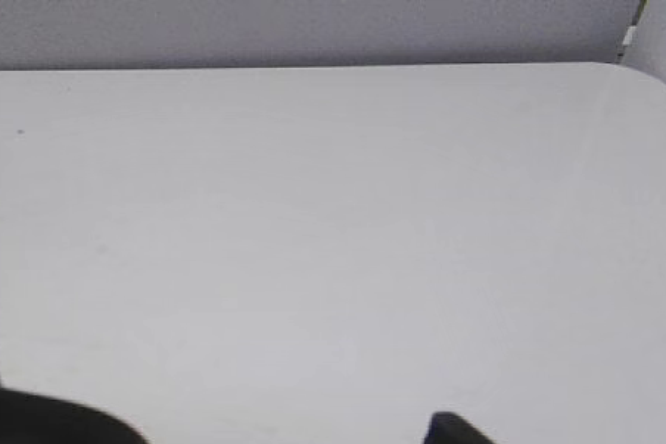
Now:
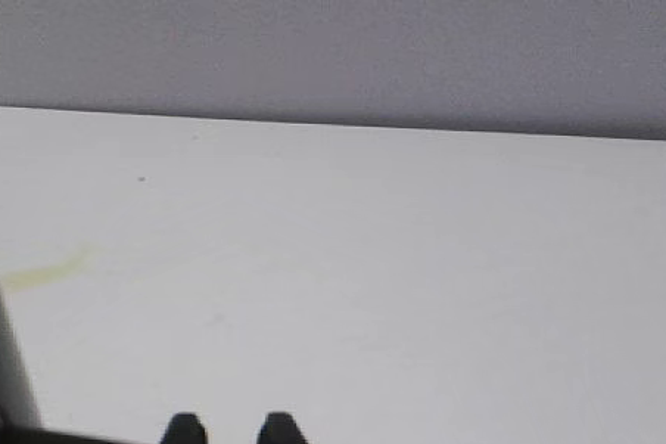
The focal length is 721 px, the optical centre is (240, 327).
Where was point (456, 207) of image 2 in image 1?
[299, 135]
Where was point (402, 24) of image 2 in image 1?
out of view
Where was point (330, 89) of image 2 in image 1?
[186, 36]
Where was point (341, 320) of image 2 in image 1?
[203, 238]
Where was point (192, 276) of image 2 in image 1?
[71, 213]
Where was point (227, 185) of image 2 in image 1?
[98, 131]
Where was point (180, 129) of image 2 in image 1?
[50, 82]
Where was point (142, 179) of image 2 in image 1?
[18, 131]
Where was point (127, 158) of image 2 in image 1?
[2, 113]
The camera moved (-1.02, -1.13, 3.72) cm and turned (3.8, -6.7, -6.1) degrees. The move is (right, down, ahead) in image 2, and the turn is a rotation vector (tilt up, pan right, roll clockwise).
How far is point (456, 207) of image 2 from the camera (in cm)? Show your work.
Match in image 1: (299, 135)
Lens distortion: small
With the camera's turn undone = (299, 135) rotated by (-3.8, 6.7, 6.1) degrees = (401, 194)
Shift in x = 401 - 456 = -55 px
Pixels from centre = 401 - 240 = 161 px
Depth = (focal length × move right - pixels from centre × move ahead) / shift = (721 × (-1.02) - 161 × 3.72) / (-55) = (-735.42 - 598.92) / (-55) = -1334.34 / (-55) = 24.3 cm
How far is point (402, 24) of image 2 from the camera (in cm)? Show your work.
Match in image 1: out of view, so can't triangulate
Depth ≈ 29.3 cm
